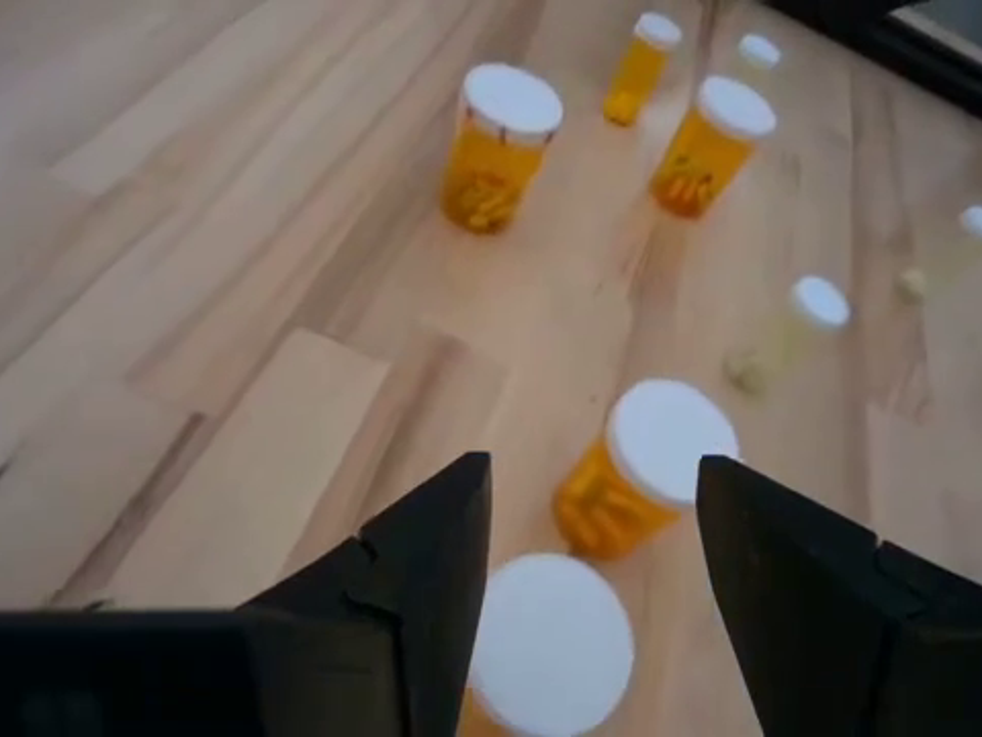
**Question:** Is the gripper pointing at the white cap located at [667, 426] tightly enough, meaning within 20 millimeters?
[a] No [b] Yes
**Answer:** a

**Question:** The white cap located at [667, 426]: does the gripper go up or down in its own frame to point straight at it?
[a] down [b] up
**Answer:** a

